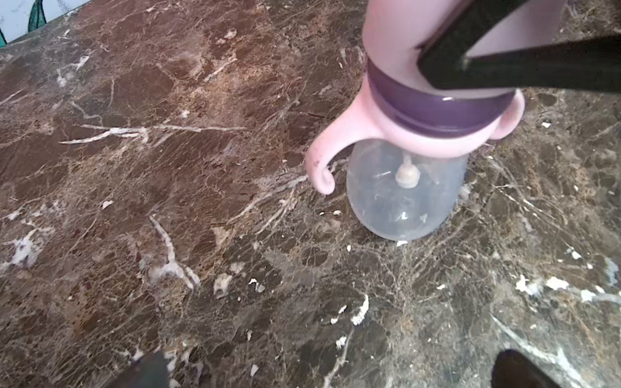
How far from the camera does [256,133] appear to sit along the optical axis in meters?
0.307

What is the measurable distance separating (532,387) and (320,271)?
0.581ft

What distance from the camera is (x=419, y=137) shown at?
0.139m

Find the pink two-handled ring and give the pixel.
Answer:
(364, 135)

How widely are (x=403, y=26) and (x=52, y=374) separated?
0.939 feet

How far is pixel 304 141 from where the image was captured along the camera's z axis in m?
0.300

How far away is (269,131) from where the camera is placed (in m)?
0.307

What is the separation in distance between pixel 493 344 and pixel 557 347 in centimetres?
4.2

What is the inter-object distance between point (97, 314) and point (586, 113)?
43.6 cm

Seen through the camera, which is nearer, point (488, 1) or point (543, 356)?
point (488, 1)

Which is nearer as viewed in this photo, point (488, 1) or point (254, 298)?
point (488, 1)

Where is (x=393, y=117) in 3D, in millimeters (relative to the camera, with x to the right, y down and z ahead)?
(36, -31, 139)

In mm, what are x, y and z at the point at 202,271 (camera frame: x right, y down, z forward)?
(-80, 53, 255)

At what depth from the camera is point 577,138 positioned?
285mm

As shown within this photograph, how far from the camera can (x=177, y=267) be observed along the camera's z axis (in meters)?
0.257

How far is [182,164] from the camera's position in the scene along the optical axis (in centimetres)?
29.6

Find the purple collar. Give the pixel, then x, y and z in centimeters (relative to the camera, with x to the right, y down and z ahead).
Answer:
(424,112), at (4.5, -3.0, 12.9)

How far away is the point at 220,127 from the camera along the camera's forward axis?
0.311 metres

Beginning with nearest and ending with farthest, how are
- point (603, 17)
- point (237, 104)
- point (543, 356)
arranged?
point (543, 356) → point (237, 104) → point (603, 17)
